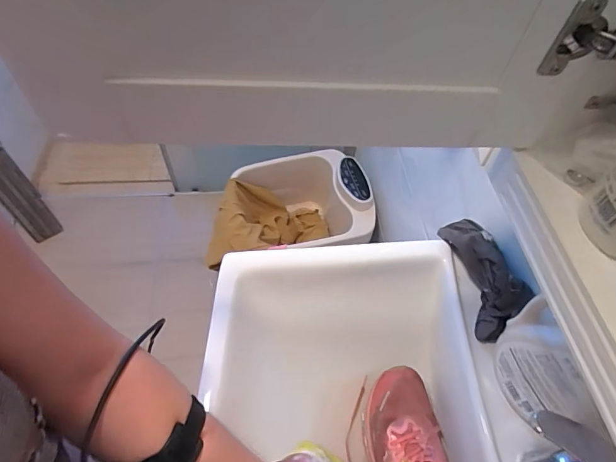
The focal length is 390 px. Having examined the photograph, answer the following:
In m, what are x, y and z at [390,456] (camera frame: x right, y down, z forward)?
(0.120, 0.328, 0.574)

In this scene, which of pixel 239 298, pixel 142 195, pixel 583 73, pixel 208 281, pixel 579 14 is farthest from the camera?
pixel 142 195

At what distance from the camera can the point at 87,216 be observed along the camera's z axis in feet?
5.689

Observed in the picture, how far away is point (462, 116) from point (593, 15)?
0.363 feet

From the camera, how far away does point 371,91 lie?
329 millimetres

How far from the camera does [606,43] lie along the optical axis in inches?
11.56

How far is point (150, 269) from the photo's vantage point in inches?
66.07

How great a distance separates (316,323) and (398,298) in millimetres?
148

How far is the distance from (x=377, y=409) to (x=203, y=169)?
4.415ft

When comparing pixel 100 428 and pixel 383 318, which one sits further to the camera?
pixel 383 318

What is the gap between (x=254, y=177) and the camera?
149.5 centimetres

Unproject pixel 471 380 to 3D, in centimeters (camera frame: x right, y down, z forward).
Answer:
(26.6, 24.4, 64.3)

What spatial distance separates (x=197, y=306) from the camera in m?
1.617

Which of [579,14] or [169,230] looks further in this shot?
[169,230]

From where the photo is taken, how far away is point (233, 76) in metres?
0.316

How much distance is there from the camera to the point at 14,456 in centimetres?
23.0

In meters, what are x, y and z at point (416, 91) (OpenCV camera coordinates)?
(0.091, -0.117, 0.332)

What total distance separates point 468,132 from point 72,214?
71.02 inches

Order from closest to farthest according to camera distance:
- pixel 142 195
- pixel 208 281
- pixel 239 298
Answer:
1. pixel 239 298
2. pixel 208 281
3. pixel 142 195

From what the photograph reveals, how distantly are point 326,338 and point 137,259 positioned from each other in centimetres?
127.0

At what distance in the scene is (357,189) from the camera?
130.9 cm

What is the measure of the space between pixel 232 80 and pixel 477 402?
604mm

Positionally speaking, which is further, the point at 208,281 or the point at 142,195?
the point at 142,195
